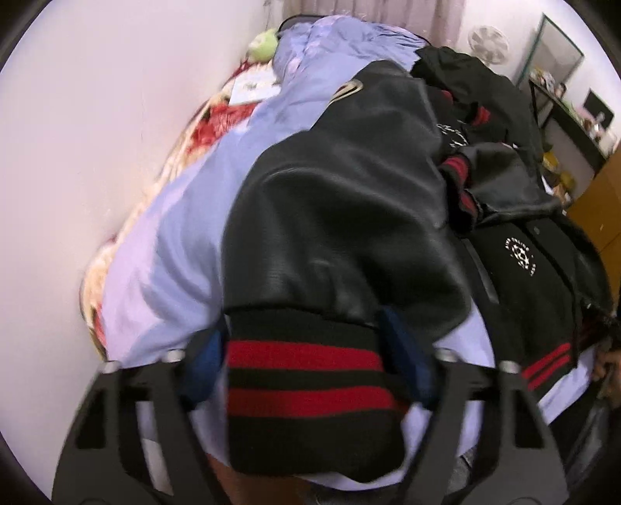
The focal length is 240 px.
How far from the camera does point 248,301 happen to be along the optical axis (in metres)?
0.092

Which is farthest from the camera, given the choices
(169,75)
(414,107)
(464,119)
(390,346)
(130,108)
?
(464,119)

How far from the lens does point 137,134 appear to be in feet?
1.023

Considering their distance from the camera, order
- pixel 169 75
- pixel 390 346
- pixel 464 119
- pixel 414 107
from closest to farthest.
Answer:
pixel 390 346, pixel 414 107, pixel 169 75, pixel 464 119

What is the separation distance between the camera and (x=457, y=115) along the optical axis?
0.454 m

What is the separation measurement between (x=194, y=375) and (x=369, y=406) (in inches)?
2.33

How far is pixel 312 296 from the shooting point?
97mm

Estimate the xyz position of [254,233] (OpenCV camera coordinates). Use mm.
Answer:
(-24, -7, 104)

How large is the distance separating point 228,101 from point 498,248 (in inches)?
28.13

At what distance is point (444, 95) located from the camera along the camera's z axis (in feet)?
1.340

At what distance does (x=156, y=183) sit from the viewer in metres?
0.392

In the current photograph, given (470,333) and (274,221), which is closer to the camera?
(274,221)

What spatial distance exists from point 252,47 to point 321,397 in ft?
3.590

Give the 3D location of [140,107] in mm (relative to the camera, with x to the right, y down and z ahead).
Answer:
(-309, -262, 295)

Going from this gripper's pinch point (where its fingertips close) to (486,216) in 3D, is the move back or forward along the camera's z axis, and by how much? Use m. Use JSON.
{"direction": "forward", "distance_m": 0.129}

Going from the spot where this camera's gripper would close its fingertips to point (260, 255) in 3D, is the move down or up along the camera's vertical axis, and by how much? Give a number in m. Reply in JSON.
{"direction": "up", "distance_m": 0.033}

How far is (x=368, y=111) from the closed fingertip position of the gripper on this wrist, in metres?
0.211

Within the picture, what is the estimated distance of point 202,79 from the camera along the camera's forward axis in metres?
0.499

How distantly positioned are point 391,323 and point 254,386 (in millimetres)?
60

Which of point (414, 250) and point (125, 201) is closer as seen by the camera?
point (414, 250)

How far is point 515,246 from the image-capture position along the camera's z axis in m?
0.224

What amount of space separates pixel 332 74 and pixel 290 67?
317 mm

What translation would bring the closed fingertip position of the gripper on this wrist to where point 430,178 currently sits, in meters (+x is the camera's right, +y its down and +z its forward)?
(0.102, -0.095, 0.046)

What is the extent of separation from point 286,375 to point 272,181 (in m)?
0.086

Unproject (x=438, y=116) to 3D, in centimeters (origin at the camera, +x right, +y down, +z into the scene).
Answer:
(26.0, -27.0, 37.5)

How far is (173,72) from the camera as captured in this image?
0.355 m

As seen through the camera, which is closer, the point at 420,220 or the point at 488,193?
the point at 420,220
